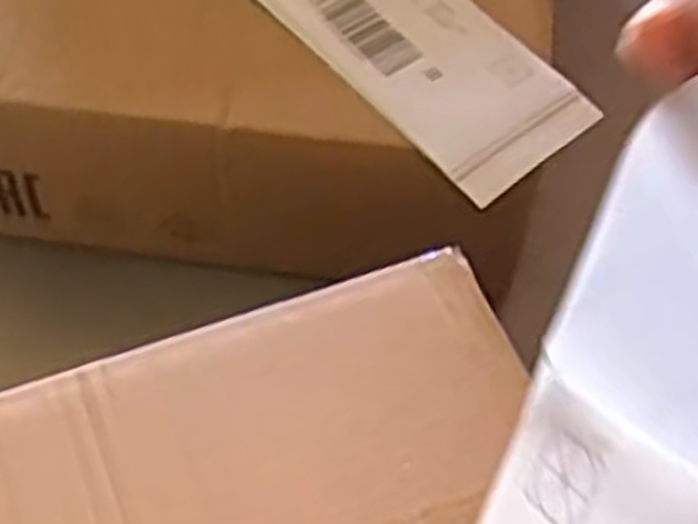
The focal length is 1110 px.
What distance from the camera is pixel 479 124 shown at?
65.2cm

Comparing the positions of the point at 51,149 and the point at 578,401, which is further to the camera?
the point at 51,149

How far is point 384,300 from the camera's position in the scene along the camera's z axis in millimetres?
579

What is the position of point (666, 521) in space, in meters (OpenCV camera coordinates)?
(0.065, 0.054, 0.236)

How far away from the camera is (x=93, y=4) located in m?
0.668

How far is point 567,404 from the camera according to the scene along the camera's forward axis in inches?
10.47

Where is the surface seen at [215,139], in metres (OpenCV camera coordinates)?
(-0.080, -0.073, 0.655)

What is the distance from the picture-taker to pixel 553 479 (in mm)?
266

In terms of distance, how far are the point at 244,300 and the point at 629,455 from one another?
55.4cm

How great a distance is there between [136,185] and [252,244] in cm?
9.6

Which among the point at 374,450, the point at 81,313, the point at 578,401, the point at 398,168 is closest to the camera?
the point at 578,401

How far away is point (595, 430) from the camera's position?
0.843ft

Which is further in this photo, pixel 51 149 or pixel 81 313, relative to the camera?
pixel 81 313

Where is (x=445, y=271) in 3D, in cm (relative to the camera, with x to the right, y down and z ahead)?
(5.1, 0.5, 59.9)

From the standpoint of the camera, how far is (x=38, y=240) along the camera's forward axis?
76.1cm

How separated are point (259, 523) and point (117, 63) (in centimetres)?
30.0

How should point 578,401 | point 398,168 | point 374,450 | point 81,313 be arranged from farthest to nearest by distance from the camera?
point 81,313 > point 398,168 > point 374,450 > point 578,401

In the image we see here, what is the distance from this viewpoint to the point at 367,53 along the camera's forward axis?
2.209 ft

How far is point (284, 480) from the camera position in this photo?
1.683ft

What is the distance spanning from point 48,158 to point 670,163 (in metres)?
0.508

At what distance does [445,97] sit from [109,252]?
0.273 m

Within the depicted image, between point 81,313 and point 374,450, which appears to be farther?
point 81,313

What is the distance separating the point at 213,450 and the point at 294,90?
0.766 ft
